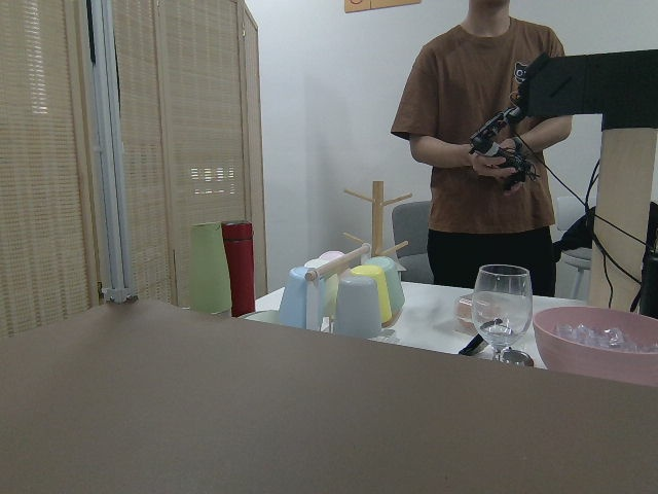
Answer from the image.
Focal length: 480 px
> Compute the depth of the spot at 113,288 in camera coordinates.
30.6 in
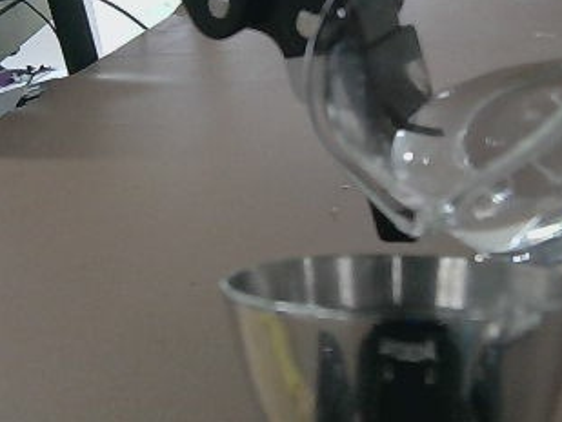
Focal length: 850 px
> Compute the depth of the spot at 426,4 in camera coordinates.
5.8 in
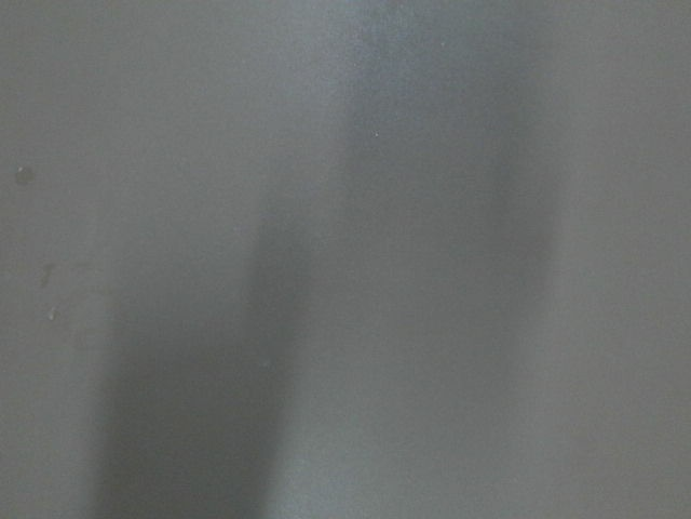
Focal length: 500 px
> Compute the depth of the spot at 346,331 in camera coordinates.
10.9 in
